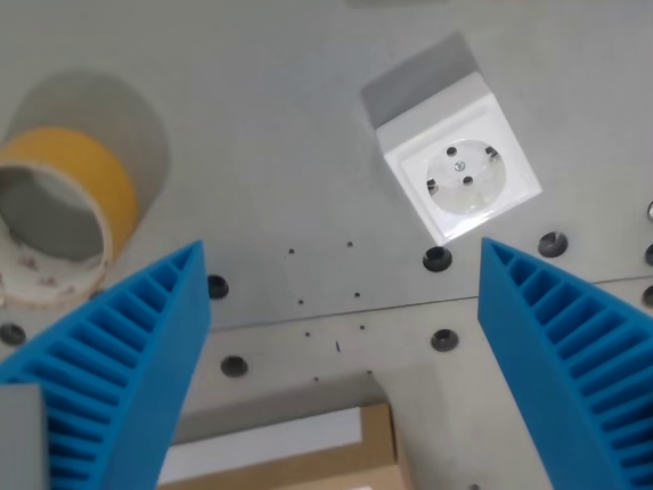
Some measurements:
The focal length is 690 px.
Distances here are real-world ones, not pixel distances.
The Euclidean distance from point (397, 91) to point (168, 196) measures 15 cm.
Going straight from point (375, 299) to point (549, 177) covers 13 cm.
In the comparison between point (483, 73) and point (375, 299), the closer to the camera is point (483, 73).
